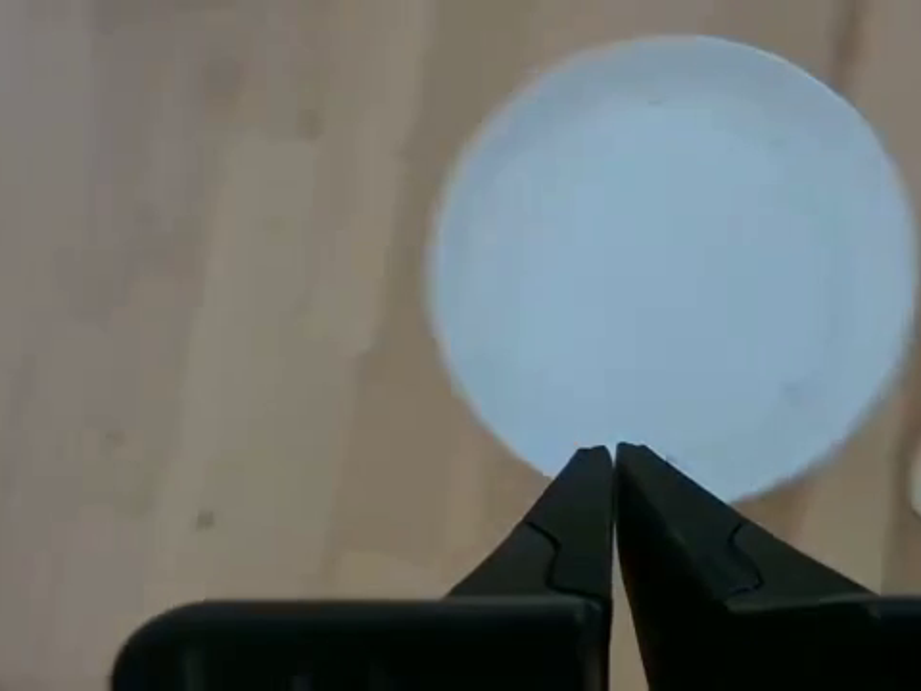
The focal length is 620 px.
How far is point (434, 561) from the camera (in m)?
0.278
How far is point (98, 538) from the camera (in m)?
0.300
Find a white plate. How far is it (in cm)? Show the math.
Position in the image: (672, 275)
Opposite edges: (437, 228), (914, 295)
Size in the image = √((914 - 437)² + (295 - 228)²) = 482 px
True size ≈ 20.0 cm
Distance = focal length × true size / size in the image = 620 × 20.0 / 482 = 25.7 cm
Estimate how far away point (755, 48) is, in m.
0.261
